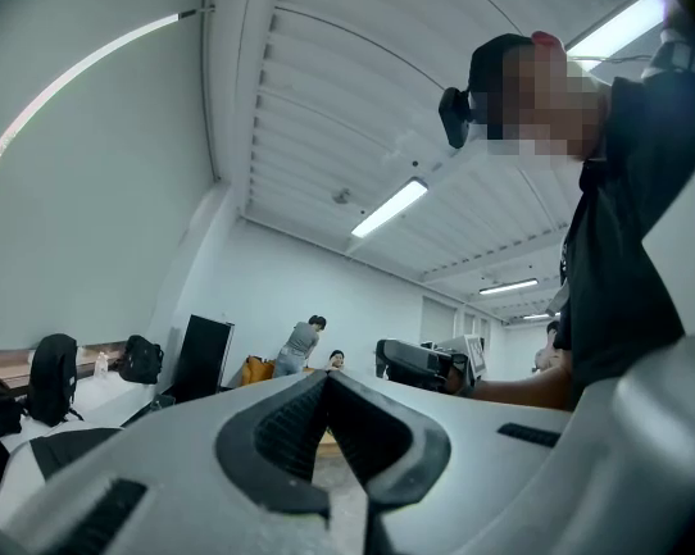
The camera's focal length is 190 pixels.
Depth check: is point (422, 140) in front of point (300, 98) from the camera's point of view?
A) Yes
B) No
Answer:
B) No
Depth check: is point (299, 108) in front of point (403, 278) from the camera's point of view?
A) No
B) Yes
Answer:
B) Yes
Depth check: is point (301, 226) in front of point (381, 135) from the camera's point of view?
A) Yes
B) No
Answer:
B) No
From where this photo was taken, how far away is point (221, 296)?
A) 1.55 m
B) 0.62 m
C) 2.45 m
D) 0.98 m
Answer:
C) 2.45 m
